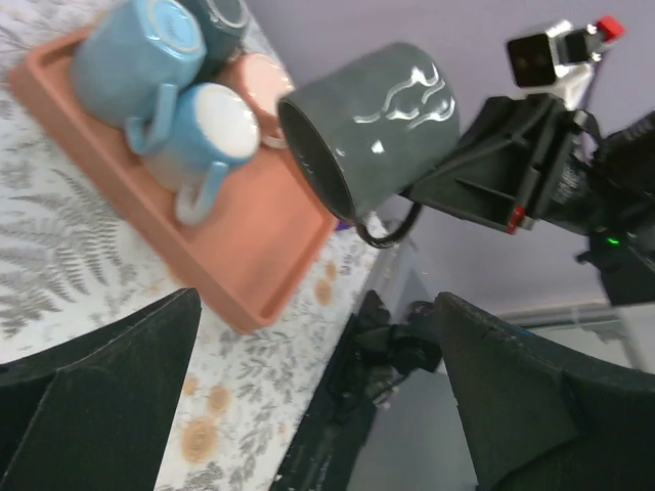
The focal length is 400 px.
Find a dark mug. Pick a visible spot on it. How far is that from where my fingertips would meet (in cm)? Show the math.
Where the fingertips would meet: pixel (315, 297), depth ≈ 14.9 cm
Dark mug: pixel (369, 127), depth ≈ 22.3 cm
Forward = object depth - fingertip depth = 22.3 - 14.9 = 7.4 cm
Right of the fingertips ≈ 2.9 cm
Down from the fingertips ≈ -8.6 cm
Straight-line distance = √(forward² + right² + down²) = √(7.4² + 2.9² + (-8.6)²) = 11.7 cm
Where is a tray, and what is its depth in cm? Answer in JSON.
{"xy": [247, 260], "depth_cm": 47.1}
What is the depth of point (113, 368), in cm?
8.9
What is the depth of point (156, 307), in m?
0.119
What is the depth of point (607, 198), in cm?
32.4
